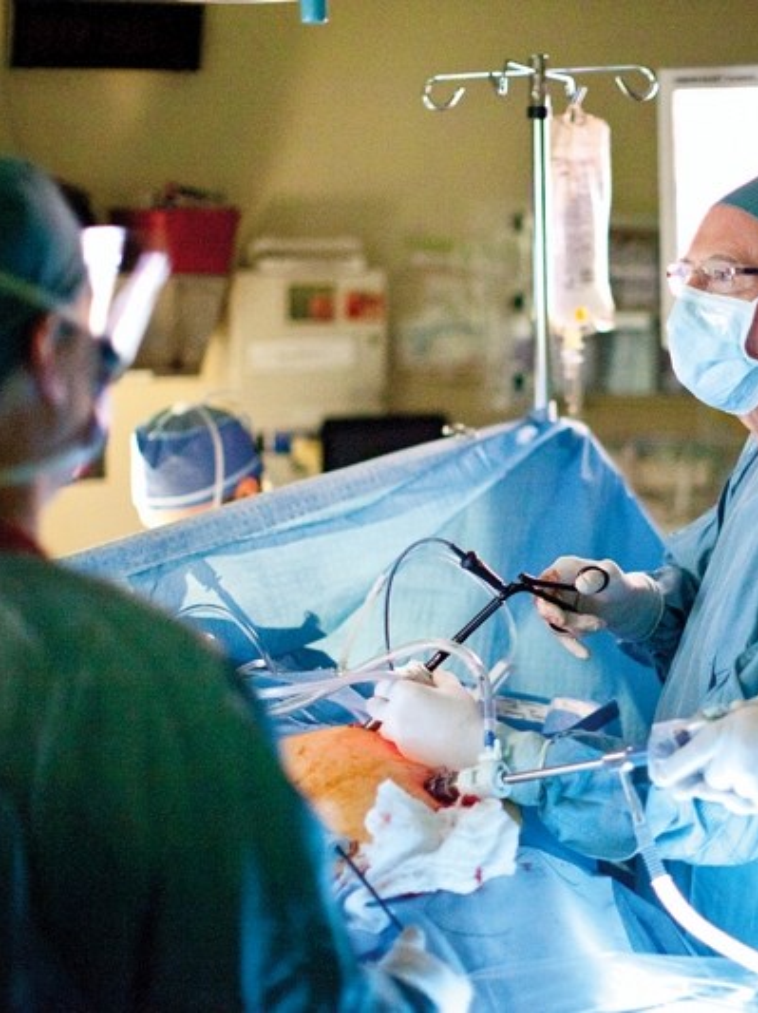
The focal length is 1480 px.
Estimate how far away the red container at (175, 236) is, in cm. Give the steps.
Edges: (111, 217), (240, 223)
Actual span ≈ 34.3 cm
Span in pixels = √((240 - 111)² + (223 - 217)²) = 129 px
Depth = focal length × actual span / span in pixels = 1480 × 34.3 / 129 = 393.5 cm
